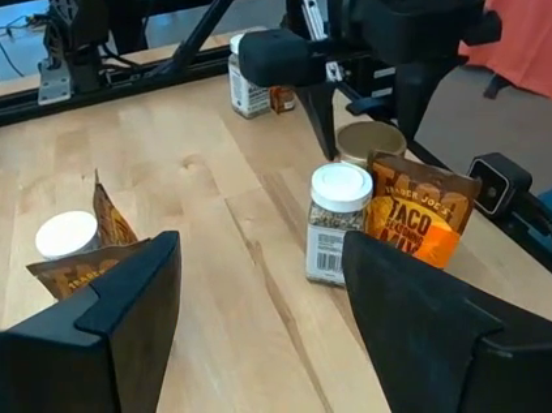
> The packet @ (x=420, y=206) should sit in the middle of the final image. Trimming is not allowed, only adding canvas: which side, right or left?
Right.
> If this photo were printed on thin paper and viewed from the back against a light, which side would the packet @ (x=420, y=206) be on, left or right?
Left.
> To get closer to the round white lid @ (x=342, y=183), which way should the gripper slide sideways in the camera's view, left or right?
Right.
